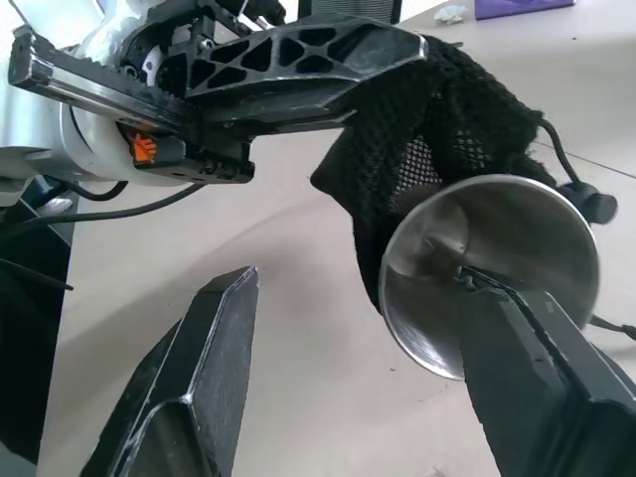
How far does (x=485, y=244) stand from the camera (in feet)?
0.450

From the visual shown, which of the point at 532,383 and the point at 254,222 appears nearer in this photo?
the point at 532,383

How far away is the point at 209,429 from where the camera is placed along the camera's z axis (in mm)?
63

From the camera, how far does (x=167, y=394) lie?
2.30 inches

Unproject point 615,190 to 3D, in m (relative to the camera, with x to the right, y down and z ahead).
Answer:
(0.182, -0.028, 0.233)

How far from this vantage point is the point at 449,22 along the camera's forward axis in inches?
22.92

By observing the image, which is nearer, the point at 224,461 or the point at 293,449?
the point at 224,461

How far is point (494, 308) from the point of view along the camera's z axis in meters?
0.076

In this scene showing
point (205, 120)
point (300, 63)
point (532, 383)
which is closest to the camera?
point (532, 383)

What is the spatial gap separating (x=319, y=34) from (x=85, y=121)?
8.6cm

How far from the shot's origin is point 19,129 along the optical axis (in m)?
0.138

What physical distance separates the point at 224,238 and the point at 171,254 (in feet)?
0.161

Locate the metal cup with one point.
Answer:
(492, 262)

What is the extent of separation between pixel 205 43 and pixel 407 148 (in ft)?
0.244

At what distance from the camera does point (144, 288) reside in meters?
0.308

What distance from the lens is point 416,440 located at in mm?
165

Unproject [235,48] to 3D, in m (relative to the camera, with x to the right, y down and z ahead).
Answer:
(-0.022, -0.053, 0.109)

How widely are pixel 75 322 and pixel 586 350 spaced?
0.342 m

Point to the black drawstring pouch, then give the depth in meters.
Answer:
[436,109], 0.104 meters
